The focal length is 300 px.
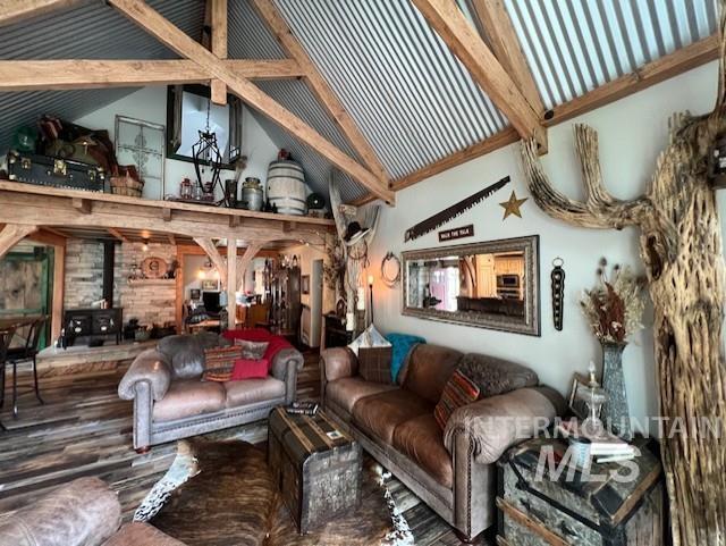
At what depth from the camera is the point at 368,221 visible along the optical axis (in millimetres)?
4375

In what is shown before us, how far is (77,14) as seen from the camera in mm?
2646

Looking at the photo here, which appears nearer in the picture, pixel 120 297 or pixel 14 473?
pixel 14 473

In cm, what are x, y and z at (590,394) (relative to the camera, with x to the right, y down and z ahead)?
(128, 68, 167)

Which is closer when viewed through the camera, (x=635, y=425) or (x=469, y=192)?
(x=635, y=425)

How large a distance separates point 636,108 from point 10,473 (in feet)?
16.8

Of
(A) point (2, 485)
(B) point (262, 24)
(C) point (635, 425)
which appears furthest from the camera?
(B) point (262, 24)

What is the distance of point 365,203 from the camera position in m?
4.56

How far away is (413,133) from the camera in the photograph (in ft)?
10.4

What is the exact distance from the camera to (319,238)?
17.9ft

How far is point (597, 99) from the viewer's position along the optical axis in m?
1.93

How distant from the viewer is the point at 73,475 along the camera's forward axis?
2303 millimetres

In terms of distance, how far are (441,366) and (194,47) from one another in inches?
144

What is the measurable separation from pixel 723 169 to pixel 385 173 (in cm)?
301

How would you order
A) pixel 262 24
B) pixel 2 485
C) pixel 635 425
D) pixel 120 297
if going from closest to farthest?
1. pixel 635 425
2. pixel 2 485
3. pixel 262 24
4. pixel 120 297

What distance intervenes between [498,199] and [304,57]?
270cm

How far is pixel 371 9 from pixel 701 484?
371 cm

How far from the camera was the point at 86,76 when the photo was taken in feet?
7.39

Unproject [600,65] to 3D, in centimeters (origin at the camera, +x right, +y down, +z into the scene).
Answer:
(148, -130, 185)

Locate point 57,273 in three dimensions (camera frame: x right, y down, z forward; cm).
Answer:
(-598, 0, 581)

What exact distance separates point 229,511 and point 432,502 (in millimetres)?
1334

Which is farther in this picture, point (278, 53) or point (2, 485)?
point (278, 53)

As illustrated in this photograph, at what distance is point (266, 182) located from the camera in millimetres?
5312
